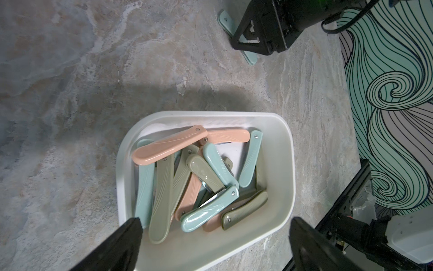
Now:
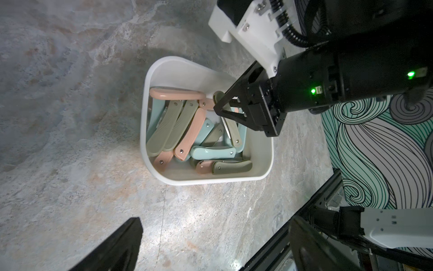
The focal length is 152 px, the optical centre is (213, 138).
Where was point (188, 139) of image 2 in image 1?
[189, 195]
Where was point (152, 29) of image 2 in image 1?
[125, 52]
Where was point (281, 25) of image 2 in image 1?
moved
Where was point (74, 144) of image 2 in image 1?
[51, 242]
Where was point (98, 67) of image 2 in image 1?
[59, 134]
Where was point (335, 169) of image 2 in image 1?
[363, 160]
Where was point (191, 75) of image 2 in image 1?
[183, 120]
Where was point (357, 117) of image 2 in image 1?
[399, 102]
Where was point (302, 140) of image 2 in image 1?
[327, 140]
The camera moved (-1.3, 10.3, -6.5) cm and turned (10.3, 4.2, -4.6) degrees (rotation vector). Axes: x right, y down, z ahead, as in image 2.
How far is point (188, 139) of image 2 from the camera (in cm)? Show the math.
In image 1: (189, 195)
Lens distortion: small
With the camera's turn undone = (189, 195) rotated by (-10.3, -4.2, 4.6) degrees = (168, 227)
Parallax in y = 227 - 139 = 88 px
Pixels from centre = 227 - 138 = 89 px
Depth = (focal length · move down - pixels from centre · move ahead) / parallax = (152 · 10.3 - 89 · (-6.5)) / 88 = (1565.6 - (-578.5)) / 88 = 2144.1 / 88 = 24.4 cm
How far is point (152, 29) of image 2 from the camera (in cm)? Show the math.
In image 1: (125, 52)
Lens distortion: small, but non-square pixels can throw off triangulation
Depth ≈ 26.3 cm
